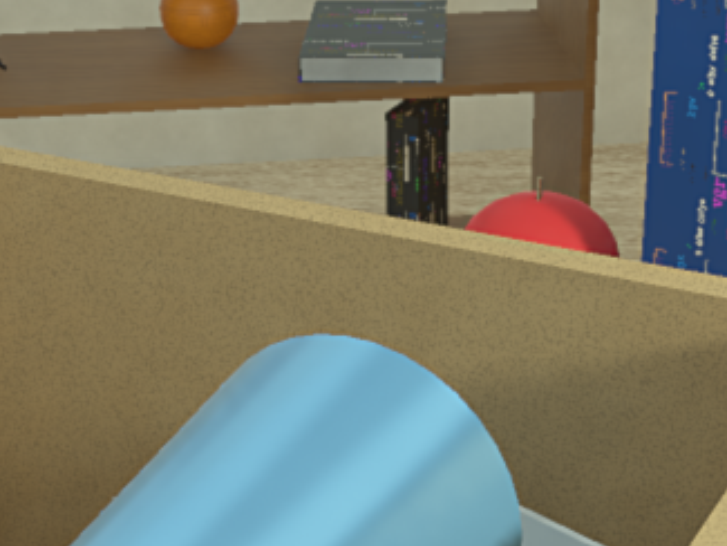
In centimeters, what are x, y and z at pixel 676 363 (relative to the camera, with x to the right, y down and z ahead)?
(8.6, 2.5, 50.5)

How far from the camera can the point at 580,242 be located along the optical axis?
808 mm

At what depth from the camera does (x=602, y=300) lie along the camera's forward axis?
1.669ft

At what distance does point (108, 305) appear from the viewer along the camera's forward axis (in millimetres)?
595

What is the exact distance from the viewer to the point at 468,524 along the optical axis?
403mm

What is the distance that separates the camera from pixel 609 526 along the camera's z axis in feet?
1.756

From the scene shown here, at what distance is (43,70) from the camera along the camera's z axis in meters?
1.868

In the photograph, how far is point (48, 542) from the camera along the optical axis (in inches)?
25.65

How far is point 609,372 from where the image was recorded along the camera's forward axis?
51.6 cm

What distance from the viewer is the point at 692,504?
519mm
